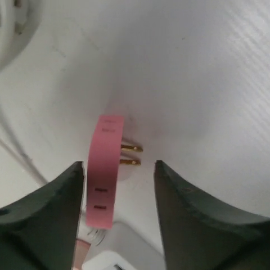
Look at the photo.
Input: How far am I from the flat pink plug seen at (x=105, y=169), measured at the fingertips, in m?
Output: 0.02 m
